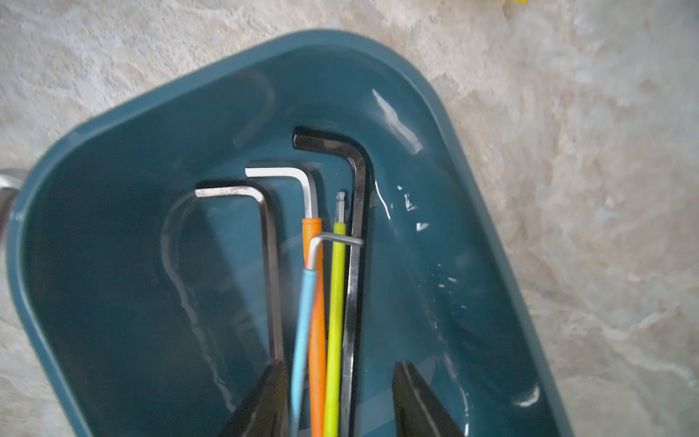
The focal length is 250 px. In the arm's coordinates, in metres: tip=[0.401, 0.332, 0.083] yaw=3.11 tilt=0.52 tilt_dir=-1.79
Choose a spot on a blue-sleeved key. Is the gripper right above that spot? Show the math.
Blue-sleeved key: pixel (301, 321)
Going straight down, the gripper lands at: (331, 324)
Offset right in the image ≈ -0.017 m
Offset up in the image ≈ 0.002 m
Image right, in the arm's axes = (cos(yaw), sin(yaw)) = (cos(3.11), sin(3.11)) = (-1.000, 0.032)
Image up, in the arm's axes = (-sin(yaw), cos(yaw)) = (-0.032, -1.000)
Move = offset right × image right + offset up × image up = -0.017 × (-1.000, 0.032) + 0.002 × (-0.032, -1.000) = (0.017, -0.003) m
New position = tip + move = (0.401, 0.332) + (0.017, -0.003) = (0.418, 0.329) m
Distance to move = √(0.017² + (-0.003)²) = 0.017 m
Lined up (within 0.02 m)? 0.017 < 0.02, so yes
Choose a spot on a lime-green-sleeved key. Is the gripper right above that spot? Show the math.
Lime-green-sleeved key: pixel (336, 302)
Going straight down, the gripper lands at: (331, 324)
Offset right in the image ≈ 0.003 m
Offset up in the image ≈ 0.012 m
Image right, in the arm's axes = (cos(yaw), sin(yaw)) = (cos(3.11), sin(3.11)) = (-1.000, 0.032)
Image up, in the arm's axes = (-sin(yaw), cos(yaw)) = (-0.032, -1.000)
Move = offset right × image right + offset up × image up = 0.003 × (-1.000, 0.032) + 0.012 × (-0.032, -1.000) = (-0.003, -0.012) m
New position = tip + move = (0.401, 0.332) + (-0.003, -0.012) = (0.398, 0.320) m
Distance to move = √((-0.003)² + (-0.012)²) = 0.012 m
Lined up (within 0.02 m)? 0.012 < 0.02, so yes
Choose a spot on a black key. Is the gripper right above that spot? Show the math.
Black key: pixel (356, 265)
Going straight down, the gripper lands at: (331, 324)
Offset right in the image ≈ 0.015 m
Offset up in the image ≈ 0.033 m
Image right, in the arm's axes = (cos(yaw), sin(yaw)) = (cos(3.11), sin(3.11)) = (-1.000, 0.032)
Image up, in the arm's axes = (-sin(yaw), cos(yaw)) = (-0.032, -1.000)
Move = offset right × image right + offset up × image up = 0.015 × (-1.000, 0.032) + 0.033 × (-0.032, -1.000) = (-0.016, -0.033) m
New position = tip + move = (0.401, 0.332) + (-0.016, -0.033) = (0.385, 0.299) m
Distance to move = √((-0.016)² + (-0.033)²) = 0.037 m
Lined up (within 0.02 m)? 0.037 ≥ 0.02, so no
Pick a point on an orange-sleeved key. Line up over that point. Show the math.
Orange-sleeved key: pixel (317, 341)
Going straight down, the gripper lands at: (331, 324)
Offset right in the image ≈ -0.008 m
Offset up in the image ≈ -0.009 m
Image right, in the arm's axes = (cos(yaw), sin(yaw)) = (cos(3.11), sin(3.11)) = (-1.000, 0.032)
Image up, in the arm's axes = (-sin(yaw), cos(yaw)) = (-0.032, -1.000)
Move = offset right × image right + offset up × image up = -0.008 × (-1.000, 0.032) + (-0.009) × (-0.032, -1.000) = (0.008, 0.009) m
New position = tip + move = (0.401, 0.332) + (0.008, 0.009) = (0.409, 0.341) m
Distance to move = √(0.008² + 0.009²) = 0.012 m
Lined up already (within 0.02 m)? 0.012 < 0.02, so yes
